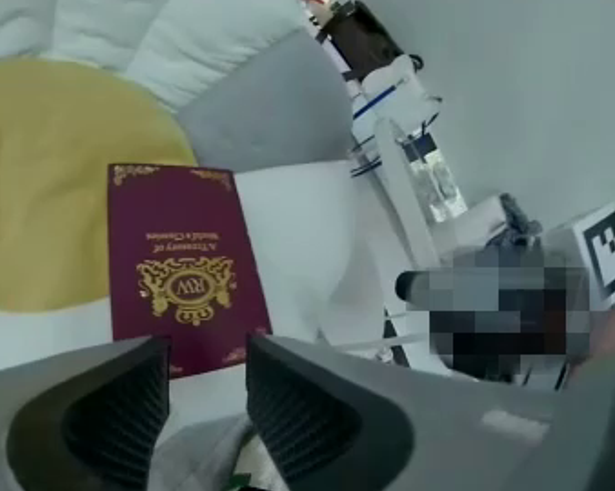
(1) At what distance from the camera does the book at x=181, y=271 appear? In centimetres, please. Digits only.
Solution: 23.9
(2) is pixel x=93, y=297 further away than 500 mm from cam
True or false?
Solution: False.
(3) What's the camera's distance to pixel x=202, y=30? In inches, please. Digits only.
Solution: 13.5
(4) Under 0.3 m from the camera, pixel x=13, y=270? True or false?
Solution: True.
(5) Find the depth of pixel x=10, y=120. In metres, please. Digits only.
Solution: 0.160
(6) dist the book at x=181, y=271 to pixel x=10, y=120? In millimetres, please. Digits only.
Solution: 262
